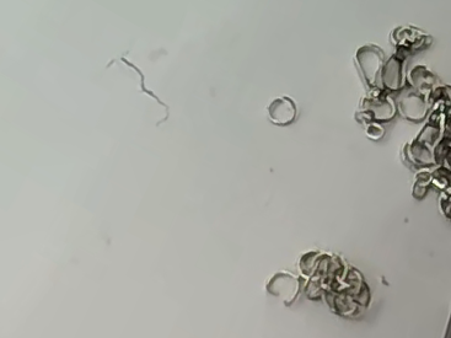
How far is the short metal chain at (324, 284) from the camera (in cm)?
27.2
